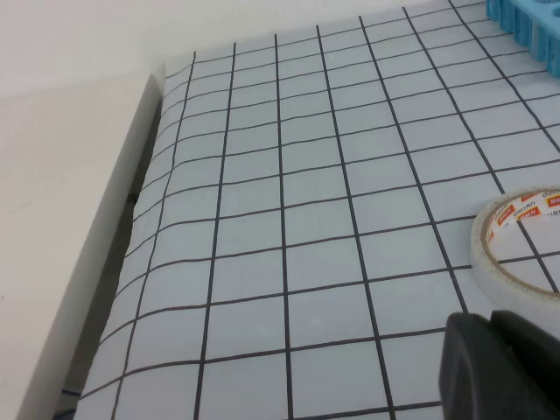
> How far is the counter at (289, 263) away from the spot at (207, 319) in millimeters?
about 61 mm
> Find the depth of the counter at (289, 263). I need it in millimeters.
about 334 mm
> Of the spot at (419, 229) and the spot at (44, 222), which lies nearer to the camera?
the spot at (419, 229)
> need distance the spot at (402, 89) to the spot at (478, 37)
I need it in millimeters.
about 112 mm
